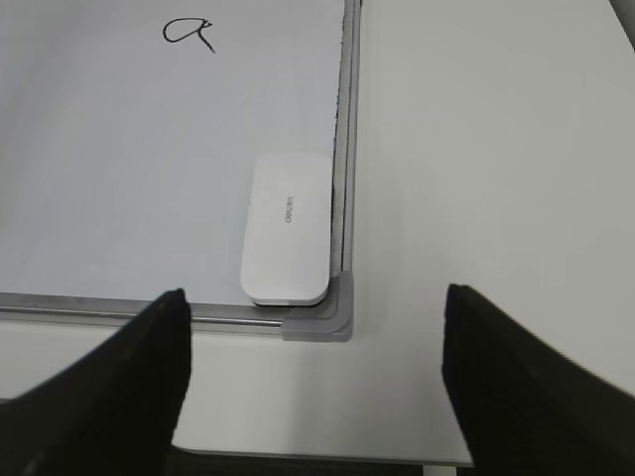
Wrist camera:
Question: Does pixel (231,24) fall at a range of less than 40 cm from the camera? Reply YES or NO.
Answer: NO

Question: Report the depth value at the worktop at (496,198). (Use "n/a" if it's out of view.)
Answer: 39.8 cm

